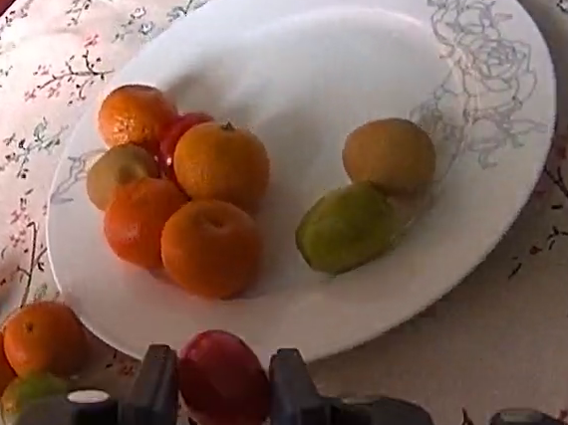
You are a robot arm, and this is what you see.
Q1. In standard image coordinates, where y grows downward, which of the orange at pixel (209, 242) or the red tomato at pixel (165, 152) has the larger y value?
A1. the orange

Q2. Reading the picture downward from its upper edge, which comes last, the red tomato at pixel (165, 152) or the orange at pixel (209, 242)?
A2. the orange

